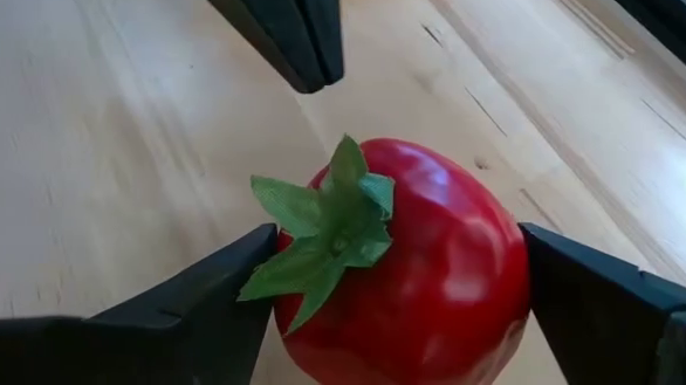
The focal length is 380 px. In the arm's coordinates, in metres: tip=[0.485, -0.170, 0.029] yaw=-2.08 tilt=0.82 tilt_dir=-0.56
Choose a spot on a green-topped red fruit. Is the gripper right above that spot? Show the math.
Green-topped red fruit: pixel (393, 275)
Going straight down, the gripper lands at: (405, 240)
Error right in the picture ≈ -0.008 m
Error up in the picture ≈ -0.017 m
Picture right, in the arm's axes = (cos(yaw), sin(yaw)) = (cos(-2.08), sin(-2.08)) = (-0.487, -0.873)
Picture up, in the arm's axes = (-sin(yaw), cos(yaw)) = (0.873, -0.487)
Move = error right × picture right + error up × picture up = -0.008 × (-0.487, -0.873) + (-0.017) × (0.873, -0.487) = (-0.011, 0.015) m
Target = tip + move = (0.485, -0.170) + (-0.011, 0.015) = (0.474, -0.155) m
Length of the move = √((-0.011)² + 0.015²) = 0.019 m
Lined up (within 0.02 m)? 0.019 < 0.02, so yes
